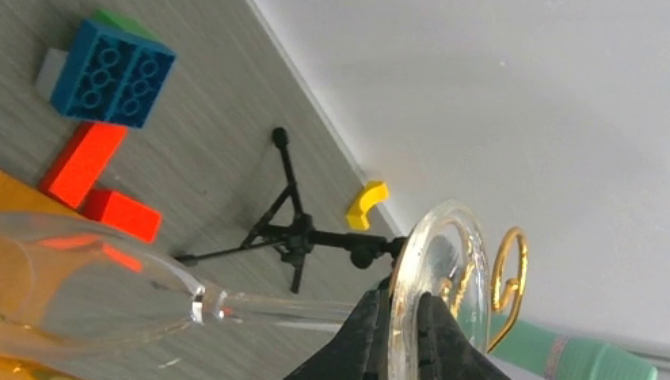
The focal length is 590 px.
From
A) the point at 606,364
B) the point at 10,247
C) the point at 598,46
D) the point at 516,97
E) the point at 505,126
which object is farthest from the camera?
the point at 505,126

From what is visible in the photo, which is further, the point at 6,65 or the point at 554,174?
the point at 554,174

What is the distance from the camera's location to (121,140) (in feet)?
1.625

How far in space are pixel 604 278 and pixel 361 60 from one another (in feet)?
1.642

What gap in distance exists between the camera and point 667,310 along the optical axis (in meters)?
0.844

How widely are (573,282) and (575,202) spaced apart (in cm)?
22.3

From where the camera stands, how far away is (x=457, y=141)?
701mm

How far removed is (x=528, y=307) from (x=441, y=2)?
25.66 inches

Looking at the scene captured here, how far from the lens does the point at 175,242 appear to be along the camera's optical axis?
54.3cm

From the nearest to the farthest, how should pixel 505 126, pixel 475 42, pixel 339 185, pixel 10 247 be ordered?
pixel 10 247
pixel 475 42
pixel 505 126
pixel 339 185

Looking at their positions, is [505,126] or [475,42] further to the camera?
[505,126]

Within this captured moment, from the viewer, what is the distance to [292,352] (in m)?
0.699

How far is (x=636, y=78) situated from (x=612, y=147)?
4.16 inches

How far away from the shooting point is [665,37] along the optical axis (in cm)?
47.8

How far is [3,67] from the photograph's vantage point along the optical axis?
0.419 meters

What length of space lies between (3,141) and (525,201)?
57.6cm

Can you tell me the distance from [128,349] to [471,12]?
42.1 centimetres

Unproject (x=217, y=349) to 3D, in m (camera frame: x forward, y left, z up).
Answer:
(0.596, 0.115, -0.160)

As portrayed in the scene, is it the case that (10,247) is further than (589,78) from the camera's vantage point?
No

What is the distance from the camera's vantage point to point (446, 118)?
0.675 m

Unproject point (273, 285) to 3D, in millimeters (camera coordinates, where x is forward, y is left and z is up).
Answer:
(664, 67, -107)

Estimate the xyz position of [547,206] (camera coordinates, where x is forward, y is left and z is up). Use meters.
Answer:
(0.743, -0.279, -0.022)

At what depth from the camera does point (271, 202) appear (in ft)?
2.148
